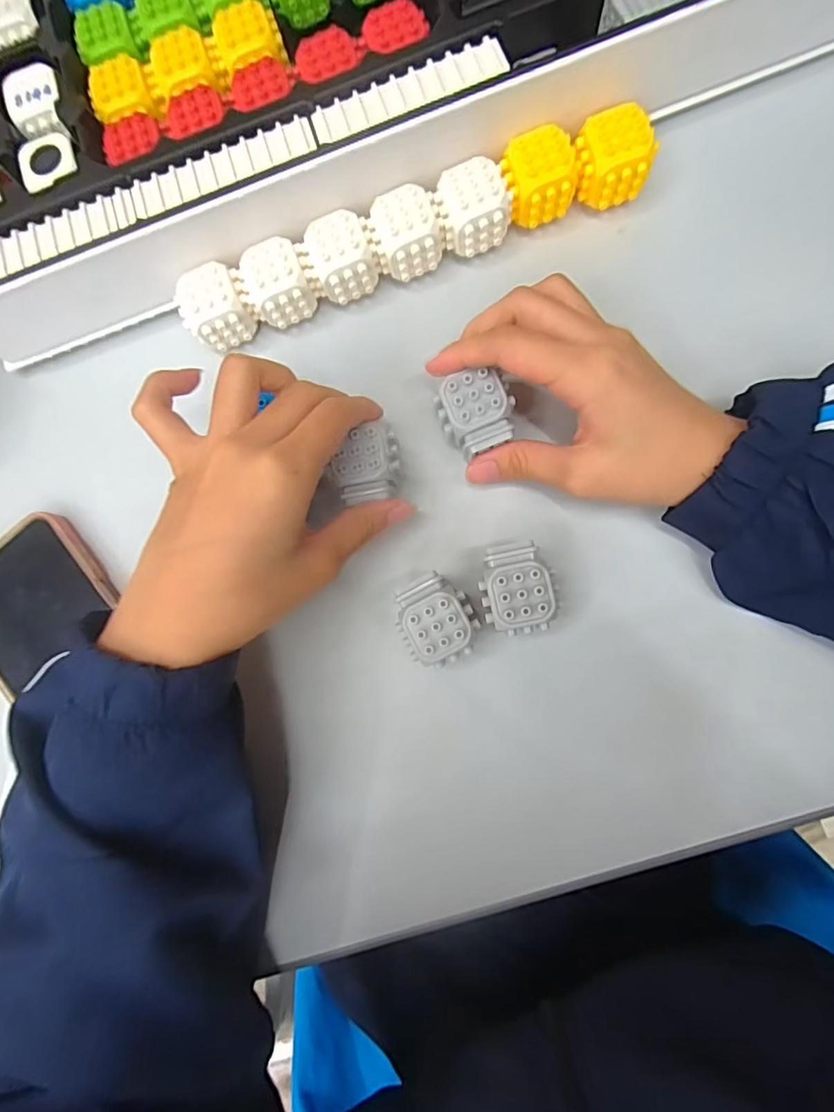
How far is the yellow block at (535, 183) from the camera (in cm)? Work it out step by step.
Edge pixels: (541, 126), (541, 227)
Actual span ≈ 5.4 cm
Apparent span = 227 - 126 = 101 px
Focal length ≈ 510 px
Depth = focal length × actual span / apparent span = 510 × 5.4 / 101 = 27.3 cm
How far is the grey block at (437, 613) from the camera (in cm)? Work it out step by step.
Edge pixels: (417, 579), (457, 659)
Actual span ≈ 4.5 cm
Apparent span = √((457 - 417)² + (659 - 579)²) = 89 px
Depth = focal length × actual span / apparent span = 510 × 4.5 / 89 = 25.8 cm
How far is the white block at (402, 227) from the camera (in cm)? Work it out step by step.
Edge pixels: (393, 189), (422, 276)
Actual span ≈ 5.0 cm
Apparent span = √((422 - 393)² + (276 - 189)²) = 92 px
Depth = focal length × actual span / apparent span = 510 × 5.0 / 92 = 27.7 cm
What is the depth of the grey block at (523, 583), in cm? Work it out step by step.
Edge pixels: (515, 544), (515, 635)
Actual span ≈ 4.6 cm
Apparent span = 635 - 544 = 91 px
Depth = focal length × actual span / apparent span = 510 × 4.6 / 91 = 25.8 cm
